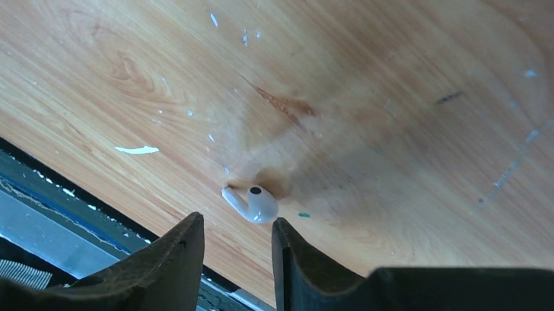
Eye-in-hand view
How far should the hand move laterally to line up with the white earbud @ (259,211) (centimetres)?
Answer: 1.0 cm to the right
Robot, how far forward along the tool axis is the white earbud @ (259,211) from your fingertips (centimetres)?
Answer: 0.7 cm
